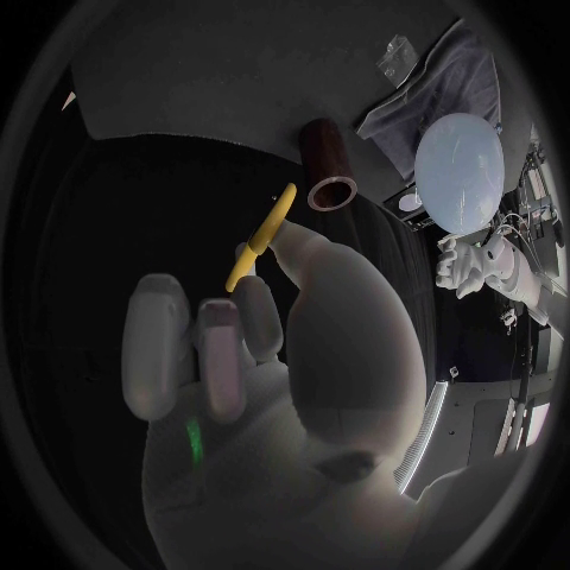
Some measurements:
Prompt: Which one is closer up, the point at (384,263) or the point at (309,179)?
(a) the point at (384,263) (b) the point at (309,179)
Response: b

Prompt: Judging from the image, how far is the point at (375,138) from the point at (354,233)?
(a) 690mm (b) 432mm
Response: a

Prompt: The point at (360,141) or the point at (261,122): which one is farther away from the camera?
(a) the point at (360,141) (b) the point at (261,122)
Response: a

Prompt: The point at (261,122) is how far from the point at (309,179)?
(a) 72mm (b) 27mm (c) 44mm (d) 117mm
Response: d

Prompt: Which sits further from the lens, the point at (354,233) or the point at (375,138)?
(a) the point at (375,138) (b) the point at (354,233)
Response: b

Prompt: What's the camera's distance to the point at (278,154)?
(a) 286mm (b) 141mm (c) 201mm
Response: a

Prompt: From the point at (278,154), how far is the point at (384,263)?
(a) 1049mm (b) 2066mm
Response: a

